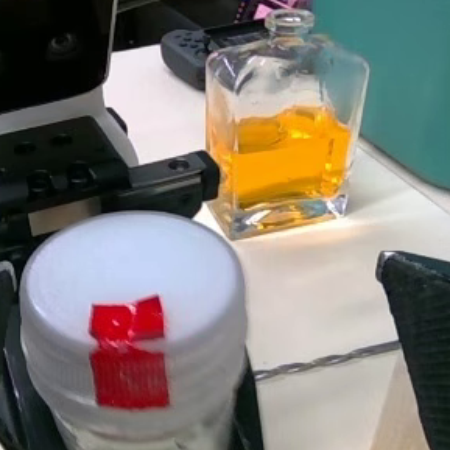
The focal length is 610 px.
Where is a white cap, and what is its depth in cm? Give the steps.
Location: (123, 257)
Opposite edges: (22, 324), (246, 324)
Size in the image = 246 - 22 = 224 px
Actual size ~ 3.6 cm
Distance from the camera = focal length * actual size / size in the image = 610 * 3.6 / 224 = 9.8 cm
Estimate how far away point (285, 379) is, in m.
0.317
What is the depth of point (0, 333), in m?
0.089
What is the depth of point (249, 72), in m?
0.369
